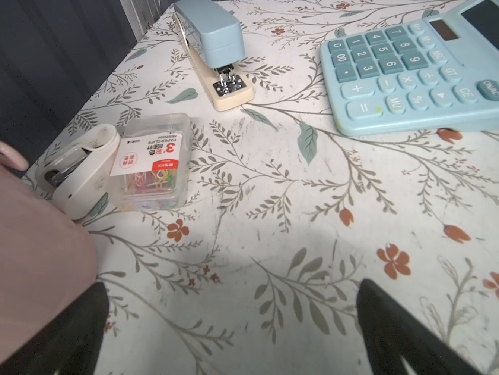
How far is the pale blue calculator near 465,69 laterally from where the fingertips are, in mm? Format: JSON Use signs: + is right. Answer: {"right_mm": 171}
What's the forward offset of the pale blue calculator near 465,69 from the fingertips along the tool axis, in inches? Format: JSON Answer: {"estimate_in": 4.9}
